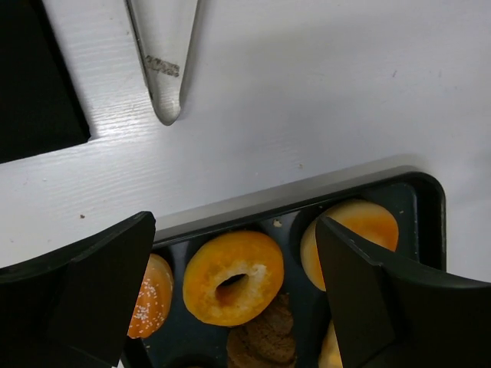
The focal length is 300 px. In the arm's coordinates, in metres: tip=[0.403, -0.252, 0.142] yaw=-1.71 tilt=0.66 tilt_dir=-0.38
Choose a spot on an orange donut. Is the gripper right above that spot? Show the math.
Orange donut: pixel (251, 254)
Going straight down, the gripper lands at: (215, 171)
Gap right in the image ≈ 0.027 m
Gap up in the image ≈ -0.066 m
Image right, in the arm's axes = (cos(yaw), sin(yaw)) = (cos(-1.71), sin(-1.71)) = (-0.139, -0.990)
Image up, in the arm's axes = (-sin(yaw), cos(yaw)) = (0.990, -0.139)
Move = gap right * image right + gap up * image up = 0.027 * (-0.139, -0.990) + (-0.066) * (0.990, -0.139) = (-0.069, -0.018) m
New position = tip + move = (0.403, -0.252) + (-0.069, -0.018) = (0.334, -0.270) m
Distance to move = sqrt((-0.069)^2 + (-0.018)^2) = 0.071 m
Lined up (within 0.02 m)? 0.071 >= 0.02, so no
